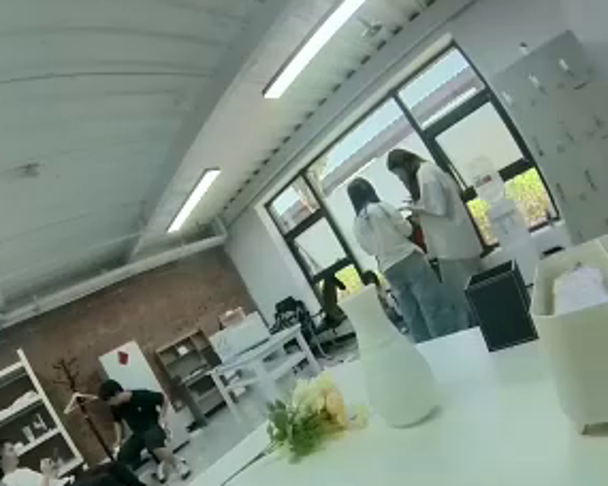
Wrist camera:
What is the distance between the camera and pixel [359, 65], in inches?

roughly 147.2 inches

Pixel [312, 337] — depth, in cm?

roughly 390.3 centimeters

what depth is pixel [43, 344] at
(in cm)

roughly 313.1 centimeters

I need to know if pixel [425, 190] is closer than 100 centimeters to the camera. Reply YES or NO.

NO

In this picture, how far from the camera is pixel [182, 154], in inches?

roughly 122.5 inches

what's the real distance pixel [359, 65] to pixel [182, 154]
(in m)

roughly 2.206 meters

